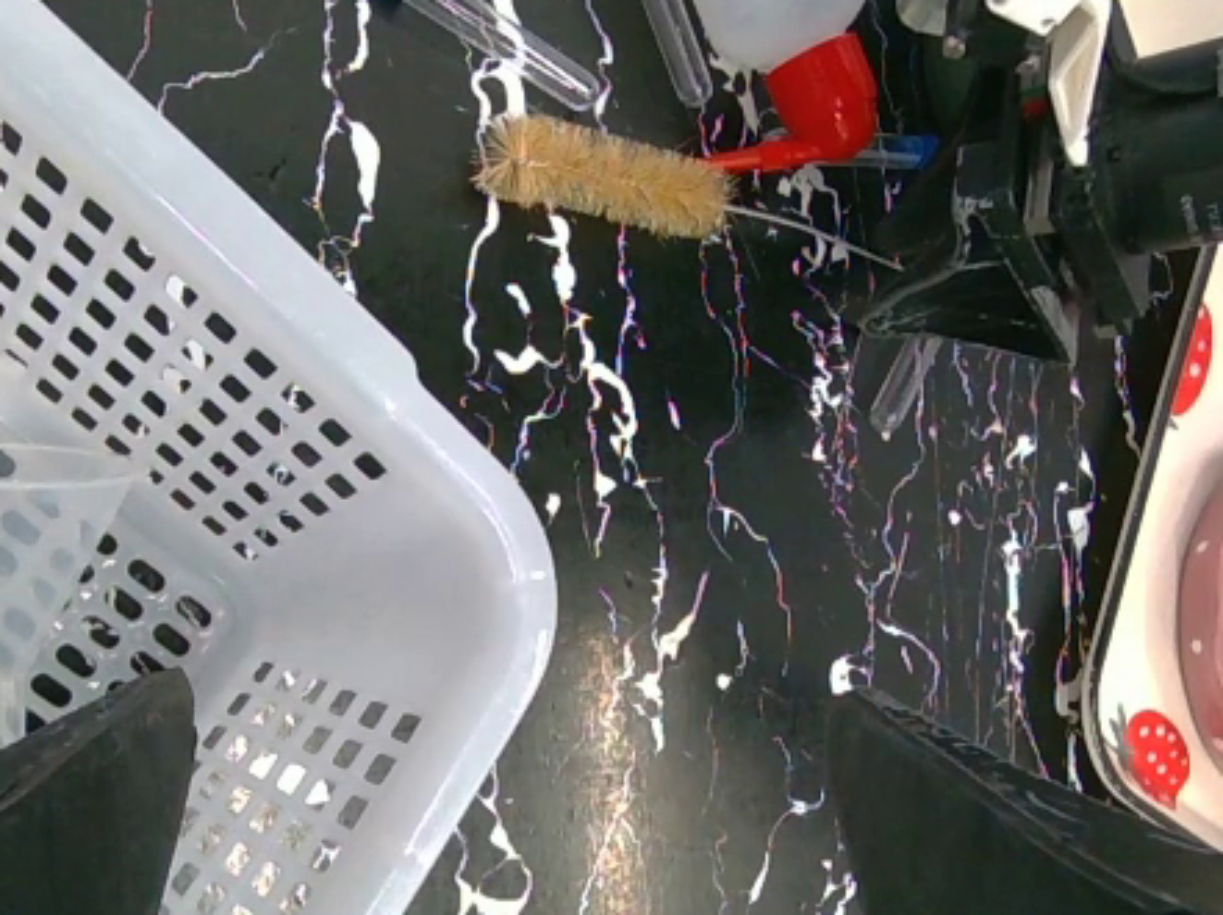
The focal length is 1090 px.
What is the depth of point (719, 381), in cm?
39.2
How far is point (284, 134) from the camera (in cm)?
32.1
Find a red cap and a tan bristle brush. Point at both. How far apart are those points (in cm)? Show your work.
Red cap: pixel (822, 92), depth: about 37.3 cm
Tan bristle brush: pixel (539, 162), depth: about 34.1 cm
Difference across the image: about 10.5 cm
Depth difference = 37.3 - 34.1 = 3.2 cm
Straight-line distance = sqrt(difference across the image^2 + depth difference^2) = sqrt(10.5^2 + 3.2^2) = 11.0 cm
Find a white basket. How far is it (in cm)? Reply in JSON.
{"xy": [15, 253], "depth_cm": 23.0}
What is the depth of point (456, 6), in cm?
35.0
